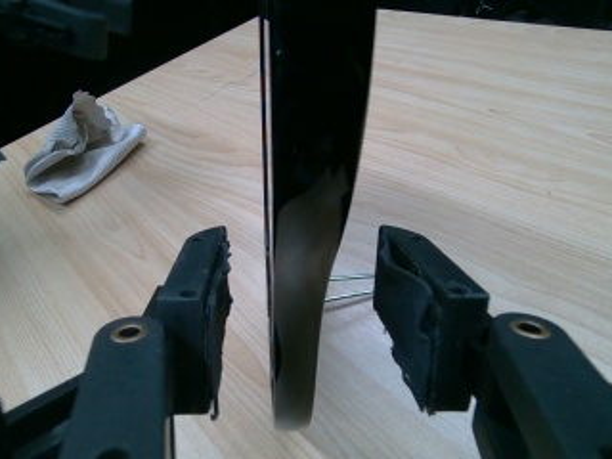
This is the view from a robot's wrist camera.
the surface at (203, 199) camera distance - 33 centimetres
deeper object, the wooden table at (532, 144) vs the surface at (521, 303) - the wooden table at (532, 144)
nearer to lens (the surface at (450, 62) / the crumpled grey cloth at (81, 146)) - the crumpled grey cloth at (81, 146)
